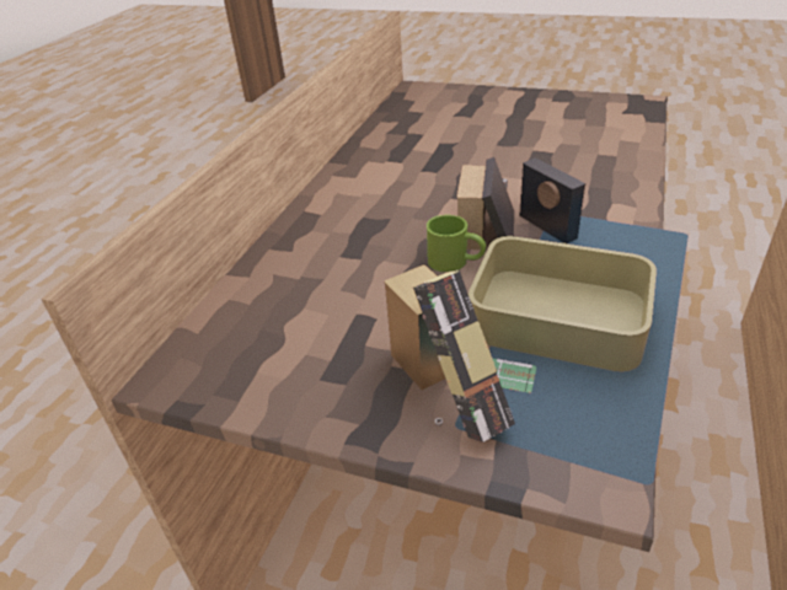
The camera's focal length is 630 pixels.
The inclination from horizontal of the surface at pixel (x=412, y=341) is 90 deg.
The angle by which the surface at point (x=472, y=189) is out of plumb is 90 deg.
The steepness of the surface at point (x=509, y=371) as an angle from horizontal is 0 deg.
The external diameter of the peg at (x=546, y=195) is 4.7 cm.
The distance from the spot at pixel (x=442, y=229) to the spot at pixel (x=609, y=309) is 32.1 cm.
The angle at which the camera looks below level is 38 deg.
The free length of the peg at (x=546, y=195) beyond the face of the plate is 0.8 cm.
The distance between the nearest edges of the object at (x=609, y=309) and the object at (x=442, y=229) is 2.1 cm.
